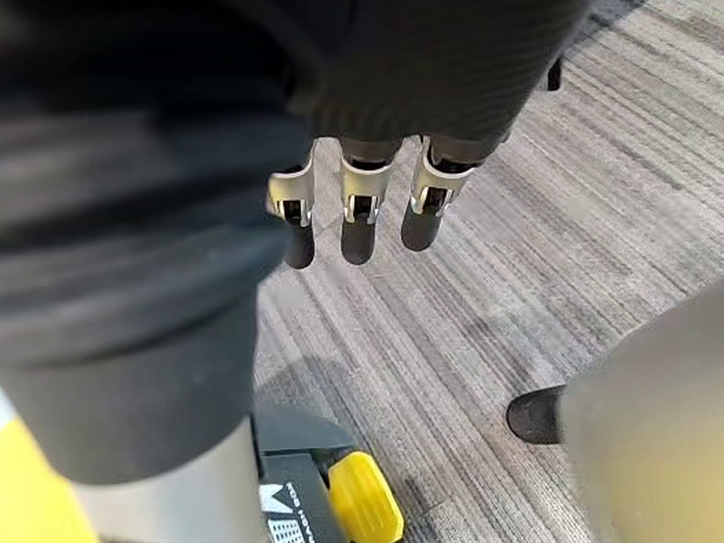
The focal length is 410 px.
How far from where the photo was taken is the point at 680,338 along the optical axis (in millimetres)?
104

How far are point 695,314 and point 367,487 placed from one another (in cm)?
53.0

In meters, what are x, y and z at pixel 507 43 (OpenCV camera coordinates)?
(0.021, -0.033, 0.063)

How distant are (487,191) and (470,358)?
0.850 feet

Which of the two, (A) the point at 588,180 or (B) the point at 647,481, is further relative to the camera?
(A) the point at 588,180

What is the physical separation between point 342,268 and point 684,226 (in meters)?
0.476

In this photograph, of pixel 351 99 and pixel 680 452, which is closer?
pixel 351 99

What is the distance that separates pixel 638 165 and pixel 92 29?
0.696 meters

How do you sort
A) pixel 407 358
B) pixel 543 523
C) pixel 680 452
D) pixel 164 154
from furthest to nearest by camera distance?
pixel 407 358 → pixel 543 523 → pixel 680 452 → pixel 164 154

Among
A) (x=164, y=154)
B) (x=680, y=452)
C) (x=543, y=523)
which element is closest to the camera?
(x=164, y=154)

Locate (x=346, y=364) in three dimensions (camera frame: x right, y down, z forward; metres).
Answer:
(-0.026, 0.152, 0.670)

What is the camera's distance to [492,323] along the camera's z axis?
1.971 feet

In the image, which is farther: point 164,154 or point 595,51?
point 595,51

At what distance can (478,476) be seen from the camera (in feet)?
1.798

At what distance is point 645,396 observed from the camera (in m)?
0.103

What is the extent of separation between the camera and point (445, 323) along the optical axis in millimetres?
627

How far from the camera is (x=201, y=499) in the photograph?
57 mm

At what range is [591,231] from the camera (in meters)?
0.590

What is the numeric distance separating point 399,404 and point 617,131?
502 millimetres

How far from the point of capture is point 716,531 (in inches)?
3.45

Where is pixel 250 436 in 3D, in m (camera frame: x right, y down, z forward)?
(-0.018, 0.027, 0.065)

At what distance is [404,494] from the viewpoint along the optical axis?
0.575 metres

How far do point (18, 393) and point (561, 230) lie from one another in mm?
647
